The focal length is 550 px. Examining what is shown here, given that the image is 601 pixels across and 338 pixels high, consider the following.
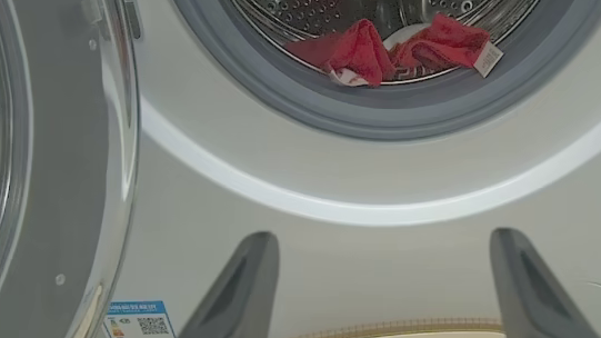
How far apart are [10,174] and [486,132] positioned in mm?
318

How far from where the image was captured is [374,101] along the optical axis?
426 mm

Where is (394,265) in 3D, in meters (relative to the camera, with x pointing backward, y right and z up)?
(-0.483, 0.083, -0.086)

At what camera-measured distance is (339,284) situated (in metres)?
0.50

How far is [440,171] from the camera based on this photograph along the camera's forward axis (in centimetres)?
44.4

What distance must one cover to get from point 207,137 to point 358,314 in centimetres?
22.1

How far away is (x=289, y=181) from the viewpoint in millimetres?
457

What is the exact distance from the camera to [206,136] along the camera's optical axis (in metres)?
0.44

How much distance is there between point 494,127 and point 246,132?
0.20 meters

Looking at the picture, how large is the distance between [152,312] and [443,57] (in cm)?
34.8

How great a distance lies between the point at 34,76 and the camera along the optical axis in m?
0.27

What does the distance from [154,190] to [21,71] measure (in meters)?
0.19

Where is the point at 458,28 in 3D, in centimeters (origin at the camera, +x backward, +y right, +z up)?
(-44.3, 13.0, 11.6)

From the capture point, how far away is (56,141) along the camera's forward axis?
28.1cm

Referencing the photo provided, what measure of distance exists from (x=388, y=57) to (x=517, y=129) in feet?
0.41

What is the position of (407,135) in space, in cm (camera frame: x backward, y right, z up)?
(-42.6, 8.3, 2.6)

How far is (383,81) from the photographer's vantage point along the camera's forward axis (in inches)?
17.81

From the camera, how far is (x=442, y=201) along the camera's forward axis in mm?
453
